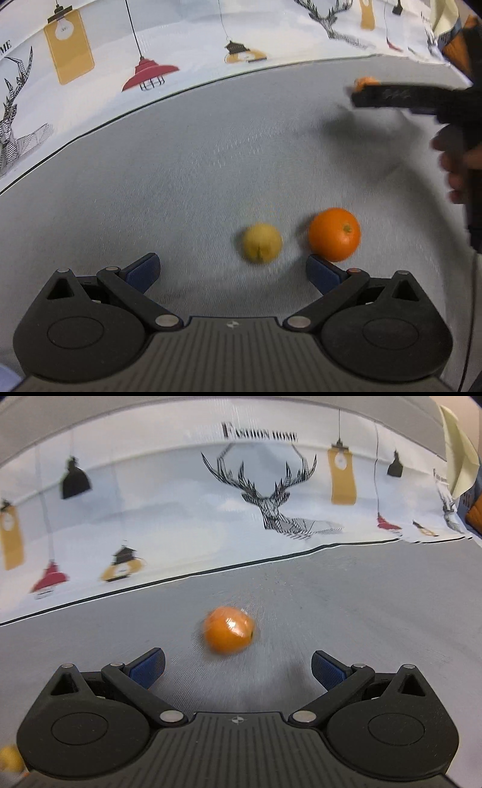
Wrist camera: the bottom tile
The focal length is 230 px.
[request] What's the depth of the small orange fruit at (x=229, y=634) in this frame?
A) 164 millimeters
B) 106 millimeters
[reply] A
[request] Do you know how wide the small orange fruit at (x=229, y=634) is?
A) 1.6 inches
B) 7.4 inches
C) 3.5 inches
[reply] A
